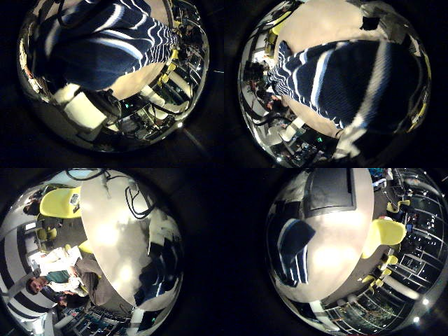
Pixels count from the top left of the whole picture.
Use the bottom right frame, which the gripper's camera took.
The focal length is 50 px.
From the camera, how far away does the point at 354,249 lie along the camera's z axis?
189 mm

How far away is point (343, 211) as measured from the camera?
12.0cm

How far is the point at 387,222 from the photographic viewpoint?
1.889ft

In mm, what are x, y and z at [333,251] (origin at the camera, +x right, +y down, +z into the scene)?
(-71, 27, 140)

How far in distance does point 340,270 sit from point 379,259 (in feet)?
8.737

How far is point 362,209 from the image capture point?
0.518ft

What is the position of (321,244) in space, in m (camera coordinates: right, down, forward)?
(-0.091, 0.007, 0.114)

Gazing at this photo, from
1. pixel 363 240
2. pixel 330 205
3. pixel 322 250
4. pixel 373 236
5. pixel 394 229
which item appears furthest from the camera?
pixel 373 236

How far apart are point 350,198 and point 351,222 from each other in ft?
0.227

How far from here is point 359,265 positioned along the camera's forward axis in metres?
1.538

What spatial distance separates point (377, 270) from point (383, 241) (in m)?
2.488

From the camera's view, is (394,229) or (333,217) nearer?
(333,217)

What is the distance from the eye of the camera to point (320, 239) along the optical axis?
0.359 feet

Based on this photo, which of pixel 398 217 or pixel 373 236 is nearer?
pixel 373 236

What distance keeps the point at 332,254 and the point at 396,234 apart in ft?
2.624

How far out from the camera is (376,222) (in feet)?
2.182

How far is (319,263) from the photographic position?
120 mm
